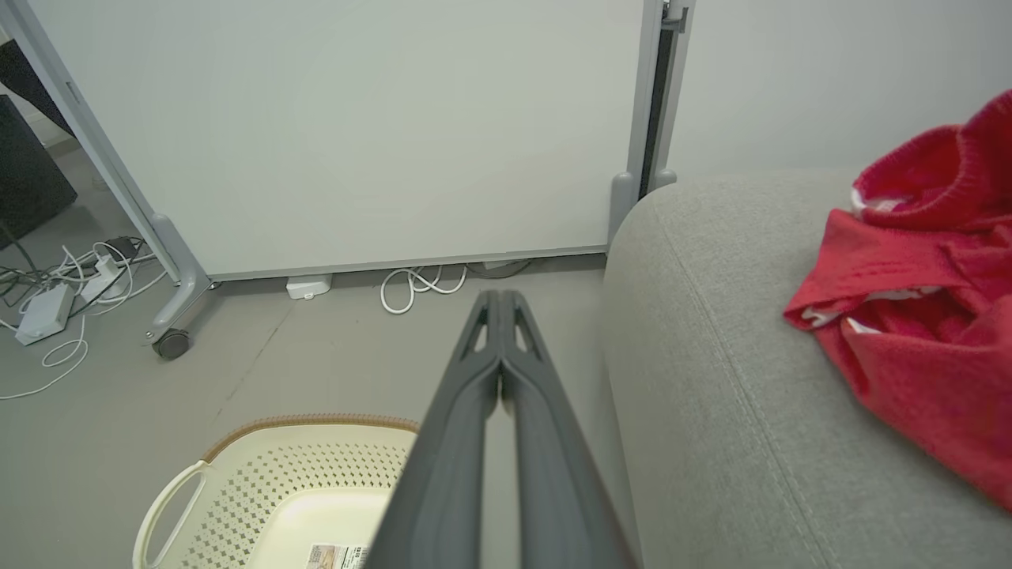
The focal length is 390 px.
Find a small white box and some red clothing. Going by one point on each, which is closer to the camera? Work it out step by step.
Small white box: at (311, 285), depth ≈ 90.2 cm
Red clothing: at (901, 301), depth ≈ 21.5 cm
Comparison: 21.5 < 90.2
Closer to the camera: red clothing
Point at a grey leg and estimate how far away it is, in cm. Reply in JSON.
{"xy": [194, 281], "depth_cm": 85.6}
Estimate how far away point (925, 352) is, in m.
0.159
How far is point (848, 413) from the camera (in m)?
0.202
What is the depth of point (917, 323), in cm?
20.3
